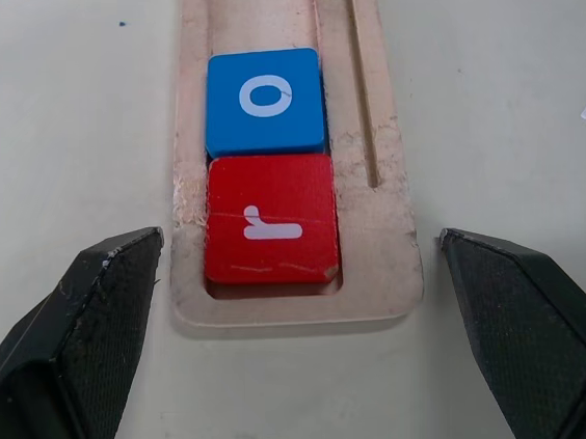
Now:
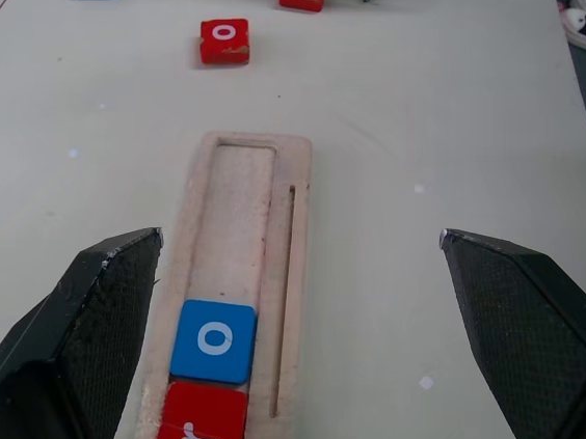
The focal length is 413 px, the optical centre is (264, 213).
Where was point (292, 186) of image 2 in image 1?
out of view
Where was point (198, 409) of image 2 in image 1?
[261, 186]
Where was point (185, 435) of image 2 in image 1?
[249, 223]
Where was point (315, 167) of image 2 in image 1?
out of view
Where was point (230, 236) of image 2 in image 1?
out of view
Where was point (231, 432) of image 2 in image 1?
[317, 208]
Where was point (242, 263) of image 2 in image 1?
[282, 9]
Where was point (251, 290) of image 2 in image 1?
[304, 42]
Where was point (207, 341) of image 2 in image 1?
[254, 102]
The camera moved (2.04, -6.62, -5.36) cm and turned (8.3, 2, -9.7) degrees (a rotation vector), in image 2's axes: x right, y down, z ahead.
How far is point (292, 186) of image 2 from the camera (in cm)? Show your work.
Same point in image 1: out of view, so can't triangulate
Depth ≈ 20.8 cm
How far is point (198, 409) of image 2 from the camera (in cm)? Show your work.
Same point in image 1: (261, 186)
Lens distortion: small
Without the rotation = (261, 186) rotated by (-8.3, -2, 9.7) degrees = (246, 244)
Disparity in y = 244 - 409 = -165 px
Pixels from centre = 244 - 213 = 31 px
Depth = (focal length × move down - pixels from centre × move ahead) / disparity = (413 × (-6.62) - 31 × (-5.36)) / (-165) = (-2734.06 - (-166.16)) / (-165) = -2567.9 / (-165) = 15.6 cm
